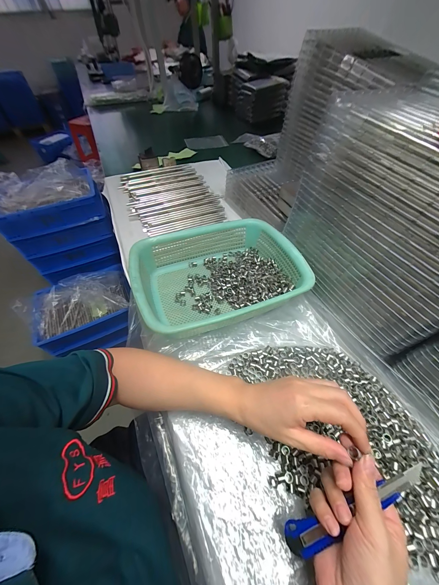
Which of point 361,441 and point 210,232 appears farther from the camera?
point 210,232

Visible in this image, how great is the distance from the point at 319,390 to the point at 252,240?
0.345 metres

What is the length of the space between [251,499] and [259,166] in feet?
2.347

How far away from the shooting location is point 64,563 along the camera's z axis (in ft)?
0.513

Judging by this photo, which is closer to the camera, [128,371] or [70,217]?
[128,371]

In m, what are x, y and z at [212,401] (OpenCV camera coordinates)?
(-0.008, 0.131, 0.259)

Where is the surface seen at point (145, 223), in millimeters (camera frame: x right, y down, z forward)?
(-193, -180, 562)

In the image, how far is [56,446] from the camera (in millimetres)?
195

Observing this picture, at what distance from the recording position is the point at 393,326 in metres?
0.298

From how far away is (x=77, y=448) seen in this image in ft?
0.694

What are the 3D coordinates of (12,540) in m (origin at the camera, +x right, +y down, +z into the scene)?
(-0.119, 0.143, 0.124)

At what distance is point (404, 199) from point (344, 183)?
81 millimetres

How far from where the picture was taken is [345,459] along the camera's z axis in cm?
20.4

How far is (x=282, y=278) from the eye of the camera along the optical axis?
0.424m

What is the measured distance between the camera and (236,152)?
2.927ft

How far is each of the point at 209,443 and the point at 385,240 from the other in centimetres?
34.2

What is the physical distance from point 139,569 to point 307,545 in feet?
0.505

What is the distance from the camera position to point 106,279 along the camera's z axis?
101.2 centimetres

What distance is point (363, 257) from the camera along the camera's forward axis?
0.984 feet

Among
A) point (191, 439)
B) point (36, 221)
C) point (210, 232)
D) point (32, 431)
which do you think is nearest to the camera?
point (32, 431)

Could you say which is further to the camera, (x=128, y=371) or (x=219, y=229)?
(x=219, y=229)

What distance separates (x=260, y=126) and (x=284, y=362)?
1.251 meters

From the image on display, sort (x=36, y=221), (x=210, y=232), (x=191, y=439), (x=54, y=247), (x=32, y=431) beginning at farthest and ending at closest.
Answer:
(x=54, y=247) → (x=36, y=221) → (x=210, y=232) → (x=191, y=439) → (x=32, y=431)
